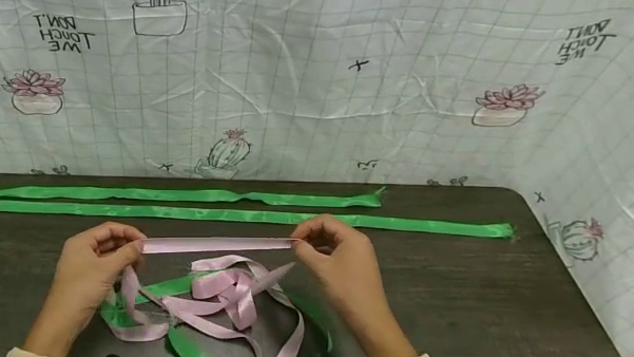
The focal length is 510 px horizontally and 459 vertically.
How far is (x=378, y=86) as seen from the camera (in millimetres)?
671

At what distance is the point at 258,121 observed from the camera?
68.4cm

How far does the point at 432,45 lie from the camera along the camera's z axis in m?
0.632

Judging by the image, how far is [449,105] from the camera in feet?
2.339

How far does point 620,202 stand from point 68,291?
2.003 ft

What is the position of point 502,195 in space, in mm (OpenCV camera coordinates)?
(268, 22, 886)

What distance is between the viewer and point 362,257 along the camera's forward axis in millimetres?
532

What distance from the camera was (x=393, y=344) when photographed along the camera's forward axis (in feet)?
1.660

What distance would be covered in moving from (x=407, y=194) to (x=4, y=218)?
23.11 inches

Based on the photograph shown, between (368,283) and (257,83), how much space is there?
0.283 m

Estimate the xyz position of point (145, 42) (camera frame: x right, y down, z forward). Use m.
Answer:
(-0.187, -0.168, 0.534)

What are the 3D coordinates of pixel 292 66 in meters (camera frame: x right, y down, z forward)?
(-0.026, -0.146, 0.606)

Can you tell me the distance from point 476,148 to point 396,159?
0.340 feet

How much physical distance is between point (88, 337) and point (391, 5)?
1.769ft

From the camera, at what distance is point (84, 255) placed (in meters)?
0.486

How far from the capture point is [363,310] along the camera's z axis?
1.670ft

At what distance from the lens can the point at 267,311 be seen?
676 millimetres

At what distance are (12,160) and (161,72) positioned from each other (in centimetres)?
29.7
